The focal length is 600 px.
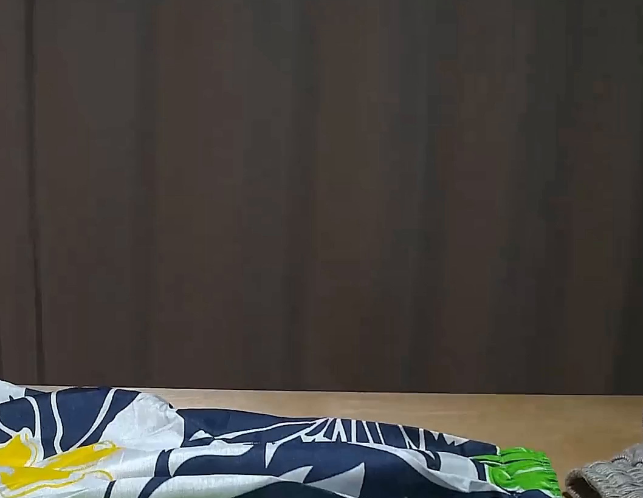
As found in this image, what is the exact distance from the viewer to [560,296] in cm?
109.1

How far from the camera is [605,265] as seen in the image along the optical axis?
109.8 centimetres

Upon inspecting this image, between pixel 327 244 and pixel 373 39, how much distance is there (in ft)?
1.092

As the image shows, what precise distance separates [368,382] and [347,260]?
22.3cm

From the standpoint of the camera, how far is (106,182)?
955 millimetres

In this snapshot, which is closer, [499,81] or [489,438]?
[489,438]

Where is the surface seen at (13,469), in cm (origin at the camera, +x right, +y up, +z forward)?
(-14.4, -10.1, 24.7)

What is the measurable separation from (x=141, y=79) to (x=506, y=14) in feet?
1.957

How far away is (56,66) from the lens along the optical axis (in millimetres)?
925

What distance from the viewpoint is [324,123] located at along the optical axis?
3.316 ft

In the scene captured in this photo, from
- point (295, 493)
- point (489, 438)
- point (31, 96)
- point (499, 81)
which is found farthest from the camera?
point (499, 81)

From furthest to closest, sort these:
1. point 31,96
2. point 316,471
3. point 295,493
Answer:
point 31,96
point 316,471
point 295,493

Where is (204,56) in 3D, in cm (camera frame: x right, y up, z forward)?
(-18.0, 31.4, 97.2)

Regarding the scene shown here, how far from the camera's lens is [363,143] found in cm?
102.1

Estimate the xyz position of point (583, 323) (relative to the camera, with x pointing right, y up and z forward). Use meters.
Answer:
(0.477, -0.125, 1.105)

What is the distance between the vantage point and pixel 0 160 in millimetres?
910

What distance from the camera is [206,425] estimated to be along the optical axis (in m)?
0.353

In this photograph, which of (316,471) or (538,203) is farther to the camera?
(538,203)

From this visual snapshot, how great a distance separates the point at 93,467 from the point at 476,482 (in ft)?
0.617

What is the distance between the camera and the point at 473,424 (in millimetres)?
451

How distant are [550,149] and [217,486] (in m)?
0.964

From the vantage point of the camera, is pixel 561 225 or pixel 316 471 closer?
pixel 316 471

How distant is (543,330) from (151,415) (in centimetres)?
90.0
